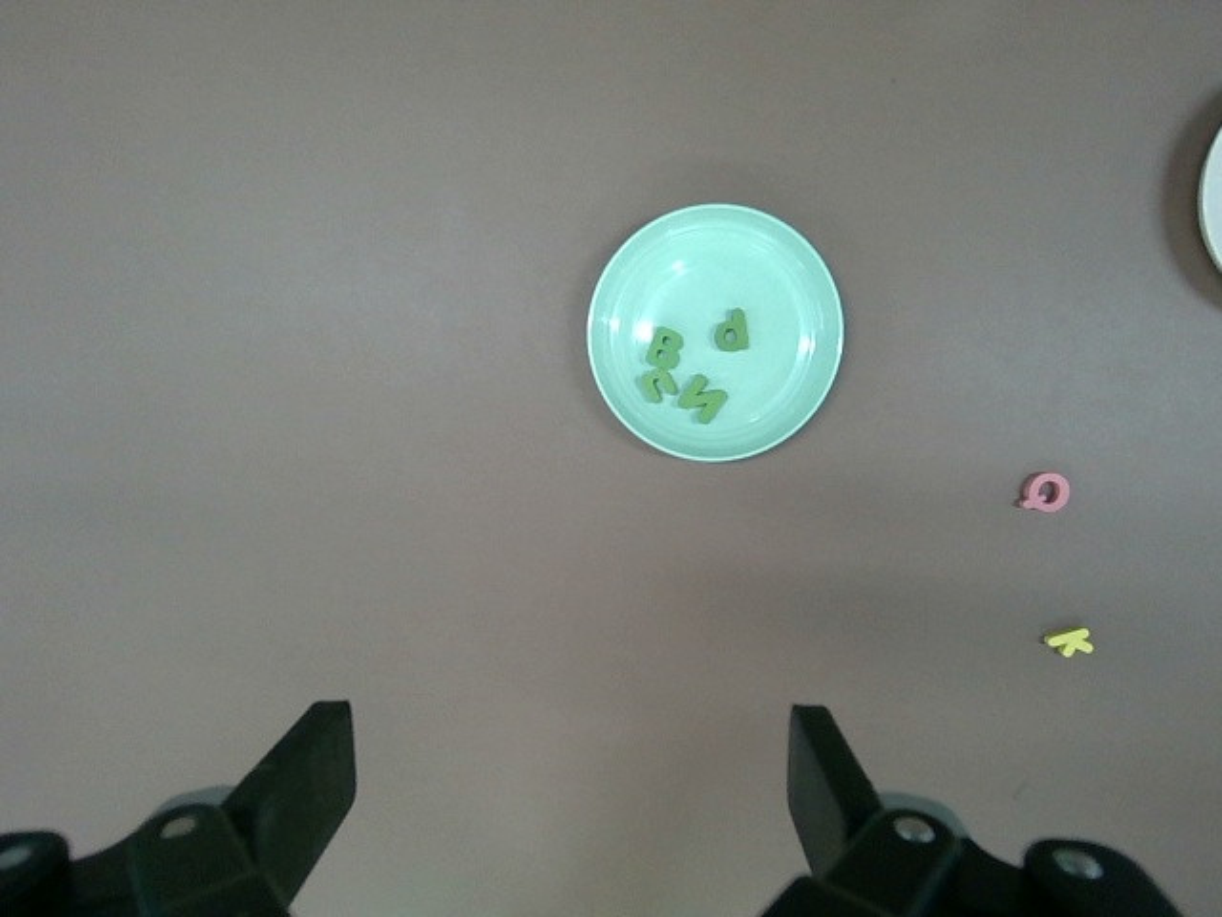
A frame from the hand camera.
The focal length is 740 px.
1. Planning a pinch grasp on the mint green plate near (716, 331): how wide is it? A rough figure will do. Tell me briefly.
About 20 centimetres, judging by the image.
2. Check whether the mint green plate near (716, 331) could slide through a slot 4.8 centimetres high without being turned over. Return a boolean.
true
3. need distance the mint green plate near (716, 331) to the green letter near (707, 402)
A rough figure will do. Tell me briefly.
Straight line: 6 centimetres.
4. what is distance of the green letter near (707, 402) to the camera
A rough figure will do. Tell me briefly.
Looks like 60 centimetres.
